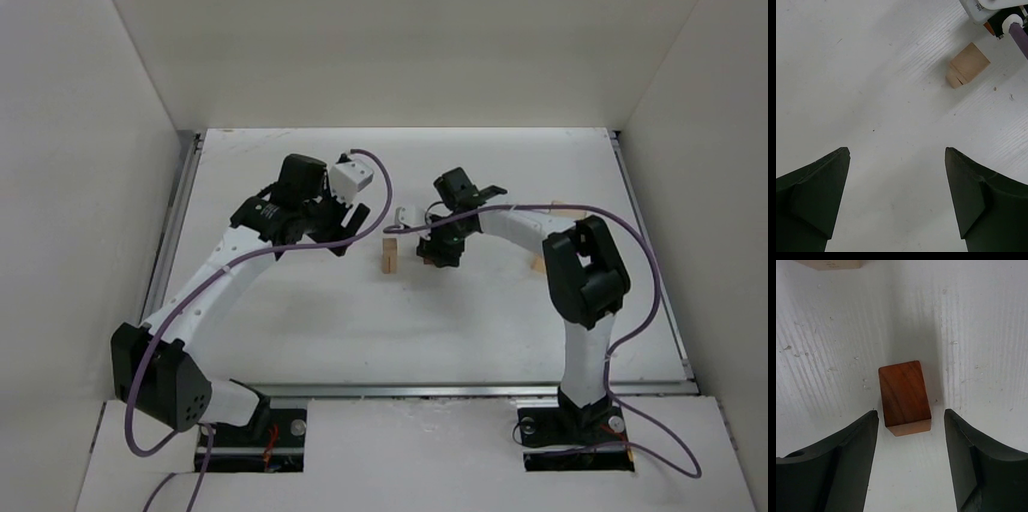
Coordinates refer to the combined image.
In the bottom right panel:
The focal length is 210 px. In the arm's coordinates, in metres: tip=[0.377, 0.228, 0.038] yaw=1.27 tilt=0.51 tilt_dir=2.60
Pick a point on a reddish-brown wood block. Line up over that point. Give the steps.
Reddish-brown wood block: pixel (903, 396)
Spot straight below the gripper: (910, 414)
Gap right in the image ≈ -0.005 m
Gap up in the image ≈ 0.017 m
Image right, in the arm's axes = (cos(yaw), sin(yaw)) = (cos(1.27), sin(1.27)) = (0.296, 0.955)
Image up, in the arm's axes = (-sin(yaw), cos(yaw)) = (-0.955, 0.296)
Move = gap right × image right + gap up × image up = -0.005 × (0.296, 0.955) + 0.017 × (-0.955, 0.296) = (-0.018, 0.000) m
New position = tip + move = (0.377, 0.228) + (-0.018, 0.000) = (0.359, 0.228) m
Length of the move = √((-0.018)² + 0.000²) = 0.018 m
Lined up before the move (within 0.02 m)? 0.018 < 0.02, so yes
